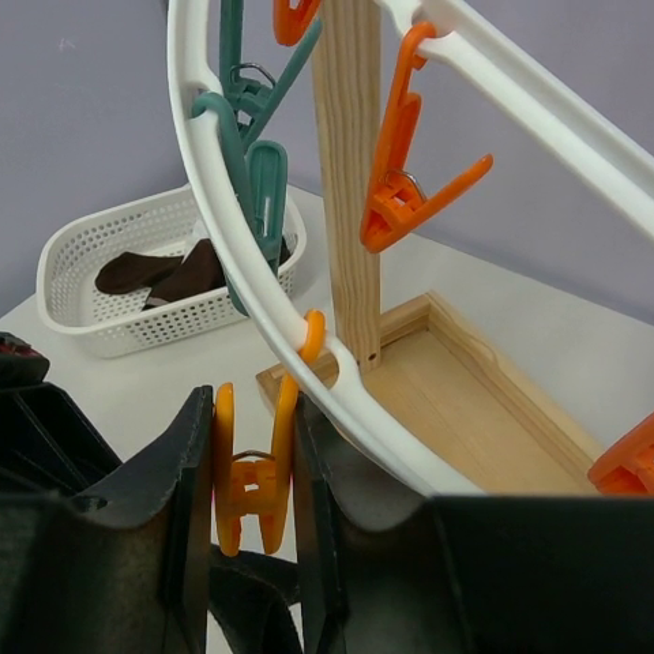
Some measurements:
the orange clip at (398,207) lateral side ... right
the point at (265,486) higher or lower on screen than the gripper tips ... lower
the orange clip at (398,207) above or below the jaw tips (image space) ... above
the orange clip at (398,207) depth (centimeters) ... 17
